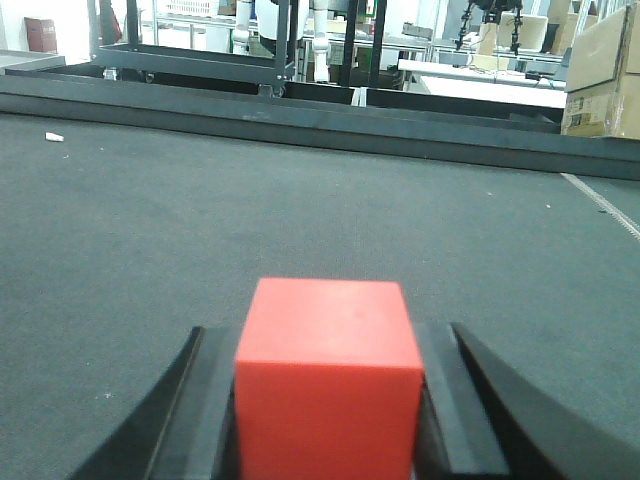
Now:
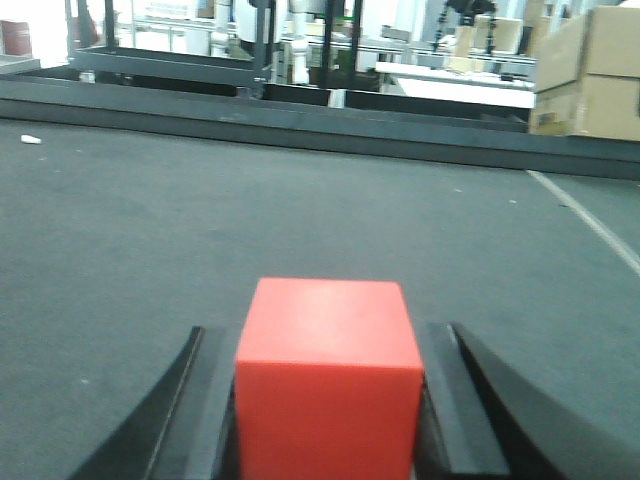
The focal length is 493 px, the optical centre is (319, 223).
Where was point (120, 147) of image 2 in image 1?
[143, 146]
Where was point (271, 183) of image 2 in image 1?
[296, 184]
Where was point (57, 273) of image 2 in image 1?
[80, 276]
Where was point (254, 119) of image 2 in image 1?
[278, 118]
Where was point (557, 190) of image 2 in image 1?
[594, 195]
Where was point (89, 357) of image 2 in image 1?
[112, 367]
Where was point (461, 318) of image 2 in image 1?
[500, 331]
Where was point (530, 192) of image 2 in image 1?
[565, 196]
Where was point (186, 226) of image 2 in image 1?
[210, 228]
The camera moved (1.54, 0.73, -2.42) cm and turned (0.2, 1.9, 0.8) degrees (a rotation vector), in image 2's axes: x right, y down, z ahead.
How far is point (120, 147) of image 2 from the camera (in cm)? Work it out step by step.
Match in image 1: (143, 146)
Lens distortion: small
Without the rotation = (143, 146) rotated by (-0.2, -1.9, -0.8) degrees = (123, 149)
Shift in x = 123 − 120 = 3 px, too small to triangulate
Depth by eye ≈ 94.9 cm
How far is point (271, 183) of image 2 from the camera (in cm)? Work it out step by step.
Match in image 1: (296, 184)
Lens distortion: small
Without the rotation = (296, 184) rotated by (-0.2, -1.9, -0.8) degrees = (279, 186)
Shift in x = 279 − 271 = 8 px, too small to triangulate
Depth by eye ≈ 86.3 cm
